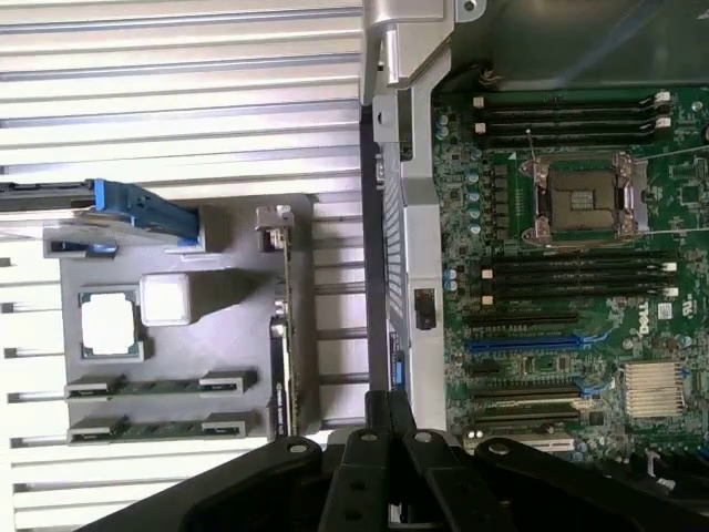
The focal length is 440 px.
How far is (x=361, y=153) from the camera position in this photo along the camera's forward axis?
0.361 m

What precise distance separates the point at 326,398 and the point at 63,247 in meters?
0.245

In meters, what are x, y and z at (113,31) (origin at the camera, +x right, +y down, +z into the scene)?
(-0.211, -0.210, 0.378)

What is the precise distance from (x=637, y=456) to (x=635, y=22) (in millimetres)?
326

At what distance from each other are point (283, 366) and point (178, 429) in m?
0.134

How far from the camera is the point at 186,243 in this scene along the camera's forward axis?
34.2 cm

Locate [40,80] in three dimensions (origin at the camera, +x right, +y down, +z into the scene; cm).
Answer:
(-27.6, -16.8, 37.9)

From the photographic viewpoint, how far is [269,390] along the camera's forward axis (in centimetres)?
37.2

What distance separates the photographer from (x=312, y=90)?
37.5 cm

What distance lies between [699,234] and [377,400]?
35.9 centimetres

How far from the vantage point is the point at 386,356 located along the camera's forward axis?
36.4 centimetres

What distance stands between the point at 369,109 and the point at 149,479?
1.203 feet

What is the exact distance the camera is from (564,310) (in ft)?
1.179

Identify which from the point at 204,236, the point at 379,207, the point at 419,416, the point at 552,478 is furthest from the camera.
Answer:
the point at 379,207

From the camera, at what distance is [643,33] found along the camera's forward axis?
27.1 centimetres

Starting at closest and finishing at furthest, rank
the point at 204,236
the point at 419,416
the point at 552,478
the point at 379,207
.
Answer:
1. the point at 552,478
2. the point at 419,416
3. the point at 204,236
4. the point at 379,207

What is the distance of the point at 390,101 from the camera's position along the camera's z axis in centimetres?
22.2

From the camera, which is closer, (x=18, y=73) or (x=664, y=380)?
(x=664, y=380)

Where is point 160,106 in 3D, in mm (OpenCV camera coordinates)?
(-169, -144, 379)

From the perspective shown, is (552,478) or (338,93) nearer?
(552,478)

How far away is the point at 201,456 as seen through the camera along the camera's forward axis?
380mm

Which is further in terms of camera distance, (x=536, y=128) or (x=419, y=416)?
(x=536, y=128)

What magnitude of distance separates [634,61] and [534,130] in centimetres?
7.8
